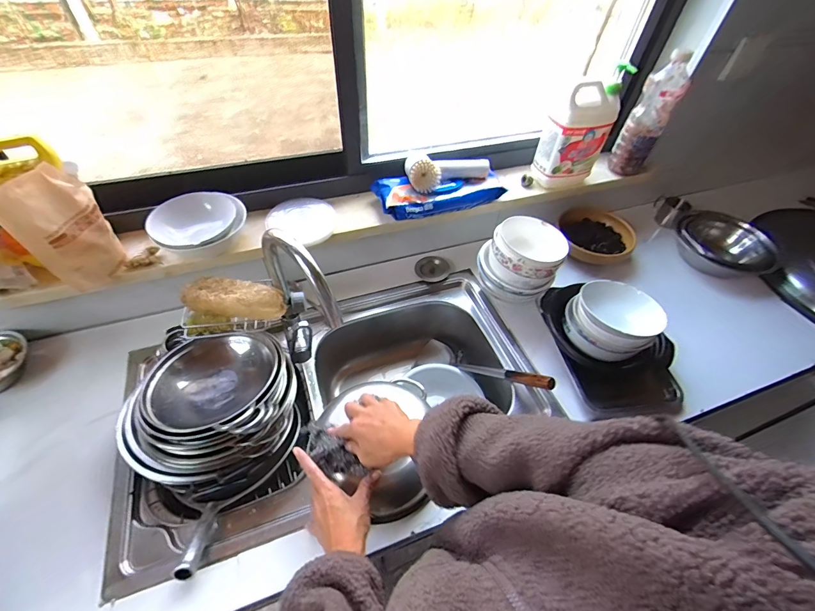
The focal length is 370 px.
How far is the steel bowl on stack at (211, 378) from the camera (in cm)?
62.9
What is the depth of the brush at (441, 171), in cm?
84.2
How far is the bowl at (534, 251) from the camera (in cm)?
79.0
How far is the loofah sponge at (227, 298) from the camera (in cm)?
65.5
